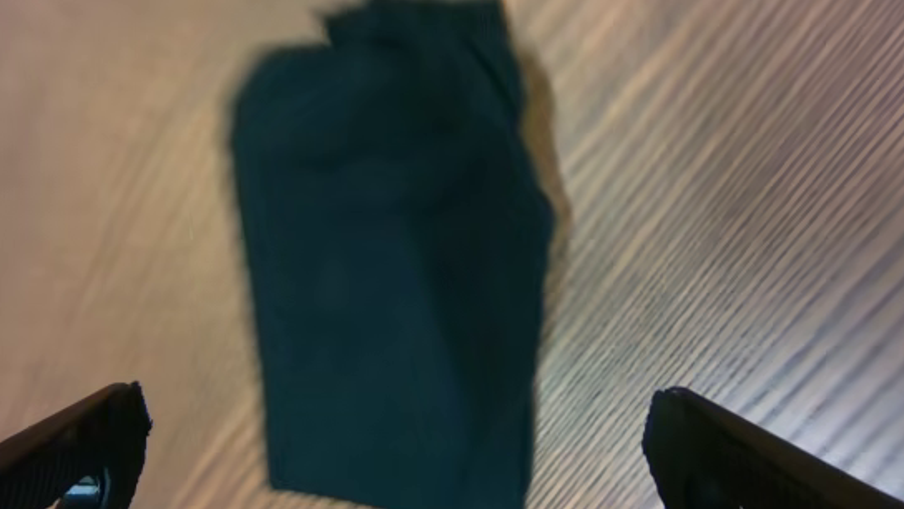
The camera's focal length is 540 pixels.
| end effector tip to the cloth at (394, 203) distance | 149 millimetres. |
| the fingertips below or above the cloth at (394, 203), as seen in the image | Below. |
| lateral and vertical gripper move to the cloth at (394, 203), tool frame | Left 1 millimetre, then down 22 millimetres. |
